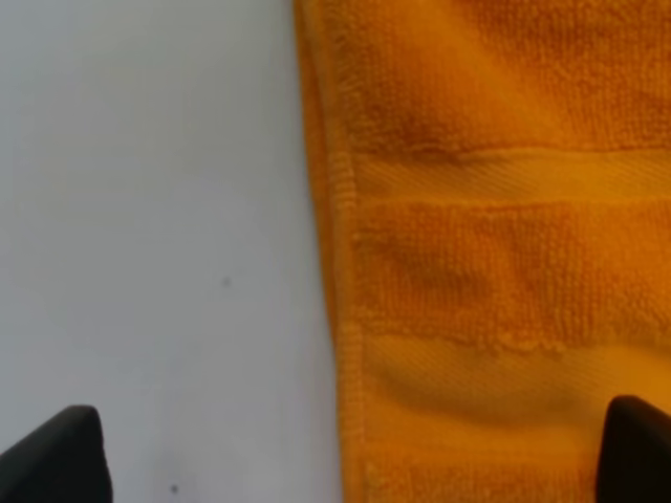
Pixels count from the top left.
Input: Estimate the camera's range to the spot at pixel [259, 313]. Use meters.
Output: About 0.163m
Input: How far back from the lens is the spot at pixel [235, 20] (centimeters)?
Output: About 14.4cm
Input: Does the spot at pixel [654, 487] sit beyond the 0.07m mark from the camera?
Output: Yep
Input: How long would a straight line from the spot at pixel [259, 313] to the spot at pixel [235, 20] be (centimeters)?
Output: About 7.0cm
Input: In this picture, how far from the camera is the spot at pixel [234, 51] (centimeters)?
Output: About 14.6cm
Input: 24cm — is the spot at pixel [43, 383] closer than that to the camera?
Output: Yep
